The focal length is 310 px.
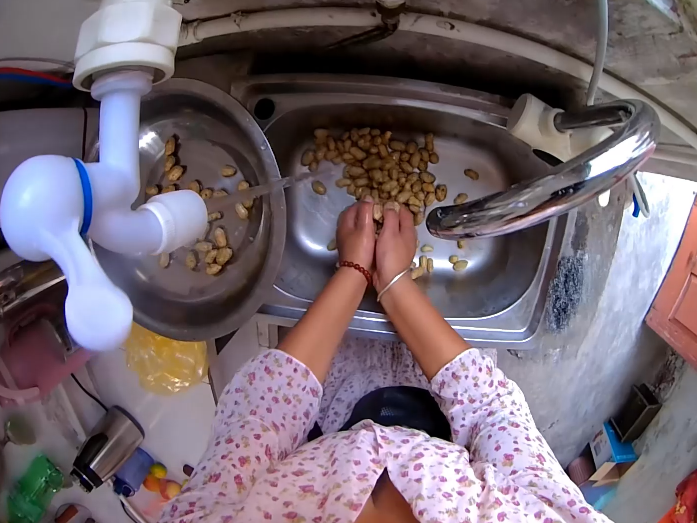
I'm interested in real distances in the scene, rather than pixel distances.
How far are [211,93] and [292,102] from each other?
0.125 metres

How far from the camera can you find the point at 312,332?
1.253 ft

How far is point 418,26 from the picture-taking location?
213mm

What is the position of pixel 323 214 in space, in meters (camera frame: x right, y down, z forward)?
(-0.049, -0.089, 0.587)

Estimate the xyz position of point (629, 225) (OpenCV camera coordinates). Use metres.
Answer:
(1.348, -0.167, 1.014)

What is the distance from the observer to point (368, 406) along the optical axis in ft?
1.613

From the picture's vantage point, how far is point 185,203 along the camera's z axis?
13.1cm

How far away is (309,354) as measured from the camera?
36.8 cm

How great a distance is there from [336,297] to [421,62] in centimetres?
36.0

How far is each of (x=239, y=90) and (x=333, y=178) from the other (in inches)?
10.13

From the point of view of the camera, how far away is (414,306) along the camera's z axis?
0.378 metres

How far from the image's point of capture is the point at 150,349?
0.405 metres

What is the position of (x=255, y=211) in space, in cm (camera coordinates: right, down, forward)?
(-13.1, -6.9, 41.5)

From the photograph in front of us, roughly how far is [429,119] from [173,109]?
0.454 meters

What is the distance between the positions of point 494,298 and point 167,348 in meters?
0.561

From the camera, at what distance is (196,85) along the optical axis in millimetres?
288

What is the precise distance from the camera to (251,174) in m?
0.392

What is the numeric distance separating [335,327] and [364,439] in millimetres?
167
